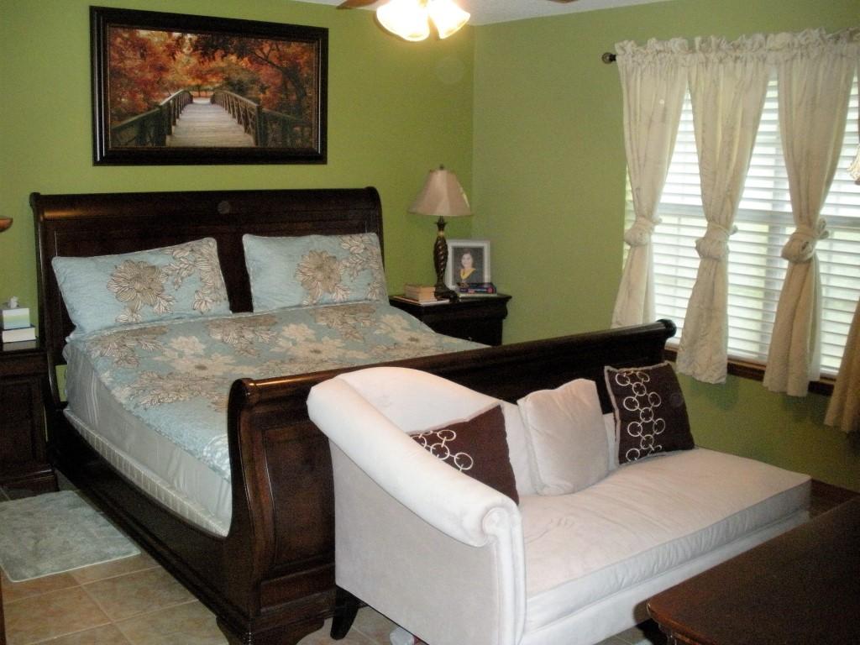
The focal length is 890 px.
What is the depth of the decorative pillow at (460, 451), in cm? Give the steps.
Opposite edges: (484, 410), (515, 504)
Real size ~ 30.5 cm
Size in the image = sqrt((515 - 484)**2 + (504 - 410)**2) = 99 px
Distance = focal length * real size / size in the image = 890 * 30.5 / 99 = 274.2 cm
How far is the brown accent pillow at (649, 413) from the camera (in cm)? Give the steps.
Opposite edges: (643, 366), (657, 454)
Real size ~ 34.6 cm
Size in the image = sqrt((657 - 643)**2 + (454 - 366)**2) = 89 px
Distance = focal length * real size / size in the image = 890 * 34.6 / 89 = 346.0 cm
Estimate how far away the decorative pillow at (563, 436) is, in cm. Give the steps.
Opposite edges: (556, 388), (577, 491)
Real size ~ 36.8 cm
Size in the image = sqrt((577 - 556)**2 + (491 - 388)**2) = 105 px
Distance = focal length * real size / size in the image = 890 * 36.8 / 105 = 311.9 cm
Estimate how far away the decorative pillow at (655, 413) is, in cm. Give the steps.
Opposite edges: (642, 367), (656, 455)
Real size ~ 34.7 cm
Size in the image = sqrt((656 - 642)**2 + (455 - 367)**2) = 89 px
Distance = focal length * real size / size in the image = 890 * 34.7 / 89 = 347.0 cm
